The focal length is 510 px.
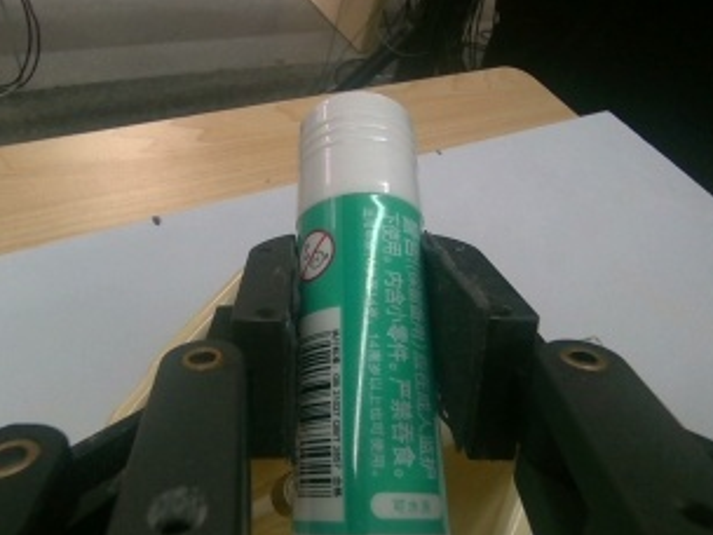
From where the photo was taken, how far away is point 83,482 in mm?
62

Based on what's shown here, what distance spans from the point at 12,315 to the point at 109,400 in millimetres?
60

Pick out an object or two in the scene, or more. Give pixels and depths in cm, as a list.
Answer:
- green glue stick (362, 317): 8.7 cm

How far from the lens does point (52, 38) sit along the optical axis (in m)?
1.399

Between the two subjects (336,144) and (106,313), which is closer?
(336,144)

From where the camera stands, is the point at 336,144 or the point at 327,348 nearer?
the point at 327,348

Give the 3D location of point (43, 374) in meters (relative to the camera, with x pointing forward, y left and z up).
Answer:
(0.198, 0.130, -0.044)

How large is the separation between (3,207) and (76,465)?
26.4 centimetres

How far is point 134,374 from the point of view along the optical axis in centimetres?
20.9

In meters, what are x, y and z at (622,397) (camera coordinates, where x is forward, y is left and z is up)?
(0.067, -0.033, -0.017)

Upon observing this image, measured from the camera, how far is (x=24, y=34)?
125.4 centimetres

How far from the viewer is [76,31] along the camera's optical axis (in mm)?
1447

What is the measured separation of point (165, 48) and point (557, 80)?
1.116 metres

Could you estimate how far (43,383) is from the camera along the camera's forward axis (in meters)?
0.196

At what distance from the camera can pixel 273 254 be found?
0.097 meters

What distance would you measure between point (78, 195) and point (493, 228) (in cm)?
25.2

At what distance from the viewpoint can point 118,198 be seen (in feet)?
0.947
